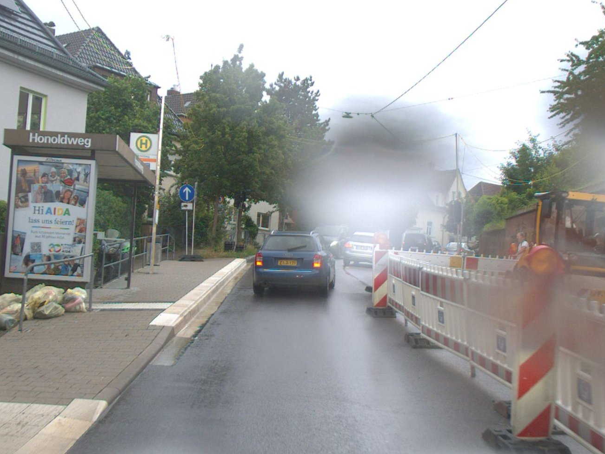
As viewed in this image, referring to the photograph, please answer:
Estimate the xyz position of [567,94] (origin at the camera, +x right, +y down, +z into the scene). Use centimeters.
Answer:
(1481, -706, 4216)

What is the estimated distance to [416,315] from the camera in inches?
456

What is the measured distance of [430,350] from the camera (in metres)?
9.87

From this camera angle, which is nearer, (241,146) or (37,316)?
(37,316)

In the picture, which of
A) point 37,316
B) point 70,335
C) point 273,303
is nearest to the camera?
point 70,335

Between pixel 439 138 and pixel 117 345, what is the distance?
27806mm

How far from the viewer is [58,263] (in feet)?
39.0

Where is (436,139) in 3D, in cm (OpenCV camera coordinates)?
(625, -389, 3504)

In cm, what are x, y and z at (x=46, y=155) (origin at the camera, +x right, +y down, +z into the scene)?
(-443, -119, 1299)

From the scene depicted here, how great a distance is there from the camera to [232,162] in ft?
109

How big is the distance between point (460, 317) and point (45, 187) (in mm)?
6942

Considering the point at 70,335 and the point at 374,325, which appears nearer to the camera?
the point at 70,335

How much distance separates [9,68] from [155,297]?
1105cm

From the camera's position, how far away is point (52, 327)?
10.6 m

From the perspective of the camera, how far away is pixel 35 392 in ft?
21.9

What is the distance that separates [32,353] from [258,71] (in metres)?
26.8

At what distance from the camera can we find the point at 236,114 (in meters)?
31.8

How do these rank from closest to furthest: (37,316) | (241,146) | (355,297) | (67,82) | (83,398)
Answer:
(83,398), (37,316), (355,297), (67,82), (241,146)

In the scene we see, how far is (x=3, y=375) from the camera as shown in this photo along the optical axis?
7.35 meters

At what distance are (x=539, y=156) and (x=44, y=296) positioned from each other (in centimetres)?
3454

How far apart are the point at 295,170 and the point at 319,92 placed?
67.2 ft

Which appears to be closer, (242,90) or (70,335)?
(70,335)

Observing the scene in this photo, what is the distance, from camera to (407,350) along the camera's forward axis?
9.82 meters
